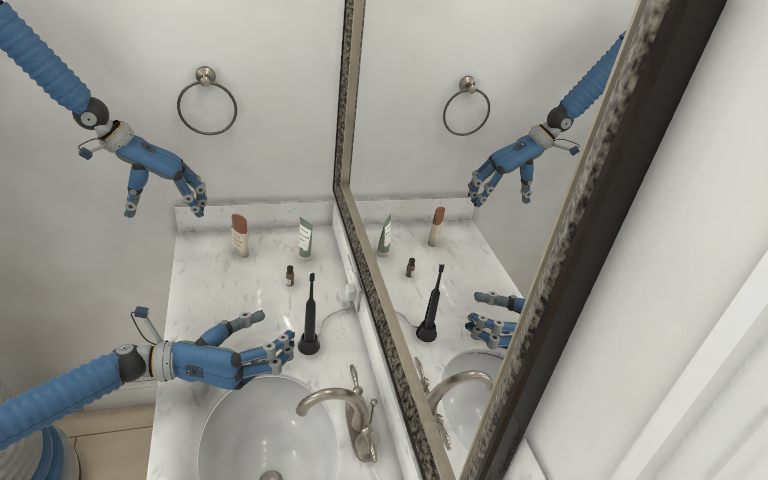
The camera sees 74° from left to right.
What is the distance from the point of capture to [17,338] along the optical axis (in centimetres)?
183.9

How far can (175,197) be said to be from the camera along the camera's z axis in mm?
1660

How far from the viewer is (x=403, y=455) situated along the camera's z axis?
1.106 m

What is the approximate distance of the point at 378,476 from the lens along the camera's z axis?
3.640 ft

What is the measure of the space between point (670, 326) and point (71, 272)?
72.50 inches

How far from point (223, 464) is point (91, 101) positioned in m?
0.940

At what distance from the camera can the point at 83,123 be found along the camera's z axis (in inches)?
49.82

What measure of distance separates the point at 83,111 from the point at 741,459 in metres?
1.410

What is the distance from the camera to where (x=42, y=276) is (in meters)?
1.715

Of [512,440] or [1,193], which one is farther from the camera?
[1,193]

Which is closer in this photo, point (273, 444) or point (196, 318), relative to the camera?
point (273, 444)

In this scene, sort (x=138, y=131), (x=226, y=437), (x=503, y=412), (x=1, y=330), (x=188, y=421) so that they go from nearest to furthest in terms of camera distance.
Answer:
(x=503, y=412), (x=188, y=421), (x=226, y=437), (x=138, y=131), (x=1, y=330)

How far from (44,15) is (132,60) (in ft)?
0.696

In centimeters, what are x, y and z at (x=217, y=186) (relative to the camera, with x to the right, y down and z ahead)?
(-54.2, -17.4, 167.3)

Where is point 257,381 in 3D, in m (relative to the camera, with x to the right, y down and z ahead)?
(-0.324, 0.363, 1.317)

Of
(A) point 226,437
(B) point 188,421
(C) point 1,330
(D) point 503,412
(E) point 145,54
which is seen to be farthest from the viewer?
(C) point 1,330

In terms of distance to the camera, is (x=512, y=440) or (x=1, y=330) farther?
(x=1, y=330)

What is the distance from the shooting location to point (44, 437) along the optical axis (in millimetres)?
1743

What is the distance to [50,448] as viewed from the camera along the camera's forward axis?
172.7cm

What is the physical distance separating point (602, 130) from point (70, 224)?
1679 millimetres

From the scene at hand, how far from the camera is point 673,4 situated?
34.9 cm

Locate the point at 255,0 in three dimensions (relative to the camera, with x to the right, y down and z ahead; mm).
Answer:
(-344, -641, 1375)

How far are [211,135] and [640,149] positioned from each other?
1.389m
